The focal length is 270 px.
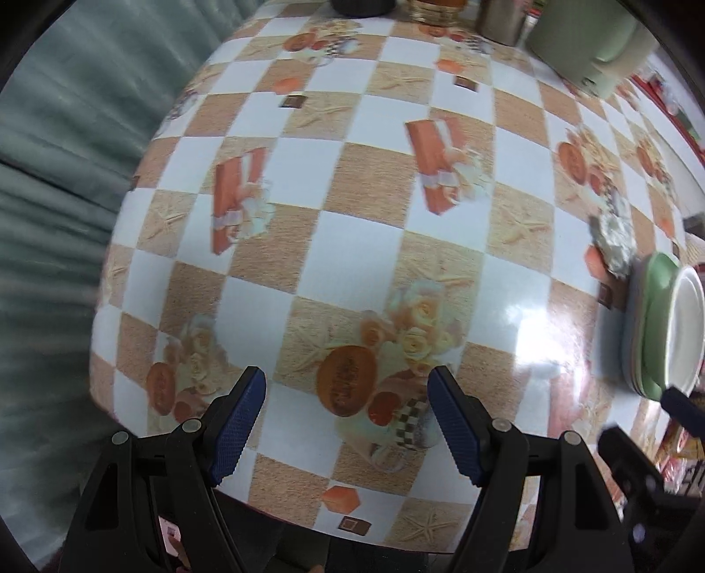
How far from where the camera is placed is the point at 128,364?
207mm

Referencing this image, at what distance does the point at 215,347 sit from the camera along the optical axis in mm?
197

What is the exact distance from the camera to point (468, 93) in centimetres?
18.8

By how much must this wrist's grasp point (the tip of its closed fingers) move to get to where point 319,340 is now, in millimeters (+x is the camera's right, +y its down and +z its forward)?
(-18, -7, 57)

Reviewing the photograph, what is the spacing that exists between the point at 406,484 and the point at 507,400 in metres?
0.10

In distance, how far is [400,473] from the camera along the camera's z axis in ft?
0.57

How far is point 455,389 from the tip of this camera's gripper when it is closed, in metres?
0.06

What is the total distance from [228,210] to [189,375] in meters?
0.14

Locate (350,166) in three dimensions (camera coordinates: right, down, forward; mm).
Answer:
(3, -105, 195)

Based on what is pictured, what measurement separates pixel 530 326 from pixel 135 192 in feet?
1.33

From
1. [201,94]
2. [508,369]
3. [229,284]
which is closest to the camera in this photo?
[508,369]

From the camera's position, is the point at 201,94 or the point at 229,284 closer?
the point at 229,284

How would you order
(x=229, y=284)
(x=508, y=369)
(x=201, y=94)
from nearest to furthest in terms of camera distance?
1. (x=508, y=369)
2. (x=229, y=284)
3. (x=201, y=94)

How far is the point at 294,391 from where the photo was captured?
0.19 meters

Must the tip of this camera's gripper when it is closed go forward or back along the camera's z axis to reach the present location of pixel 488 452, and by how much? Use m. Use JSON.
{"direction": "back", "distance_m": 0.067}

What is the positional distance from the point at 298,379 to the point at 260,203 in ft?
0.46

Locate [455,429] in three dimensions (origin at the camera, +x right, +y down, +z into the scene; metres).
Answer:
(0.038, 0.045, 0.082)

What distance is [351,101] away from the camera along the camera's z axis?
0.659 ft

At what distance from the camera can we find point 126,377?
0.678 feet

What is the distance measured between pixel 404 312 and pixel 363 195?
0.09 meters

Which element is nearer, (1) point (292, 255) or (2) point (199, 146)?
(1) point (292, 255)

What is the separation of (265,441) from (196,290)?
135 millimetres

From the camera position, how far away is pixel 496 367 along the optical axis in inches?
6.74

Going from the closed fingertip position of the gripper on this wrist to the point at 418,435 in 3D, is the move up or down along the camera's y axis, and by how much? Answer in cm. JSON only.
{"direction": "down", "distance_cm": 6.3}

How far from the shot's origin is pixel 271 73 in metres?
0.22

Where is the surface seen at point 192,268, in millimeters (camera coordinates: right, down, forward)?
(-132, -28, 205)

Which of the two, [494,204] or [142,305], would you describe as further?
[142,305]
